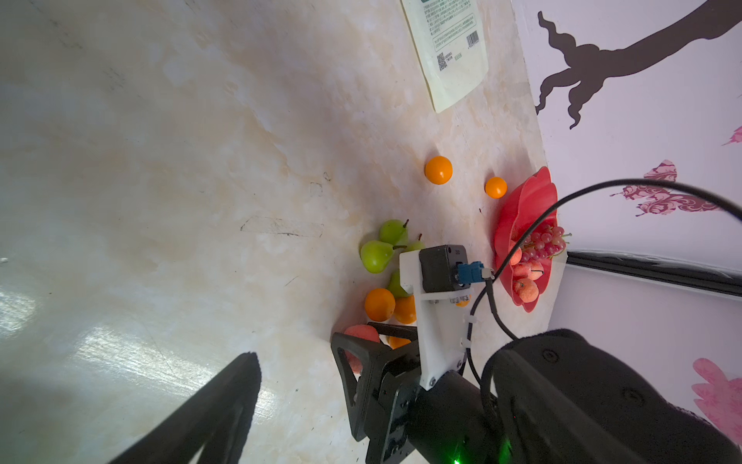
Query: So how far away from us is the white pouch at column 444, row 21 in this picture? A rough figure will do. Reply in plain English.
Result: It's about 307 millimetres away.
Query: How far to the left or right of where the gripper is pointing is the white pouch at column 444, row 21? A rough figure will do. Reply in plain English.
Result: From here, 88 millimetres to the right.
Query: In the camera on the hand, the white pouch at column 444, row 21 is how much up or down from the gripper center line? A rough figure will do. Reply in plain English.
Result: Target offset 148 millimetres up.
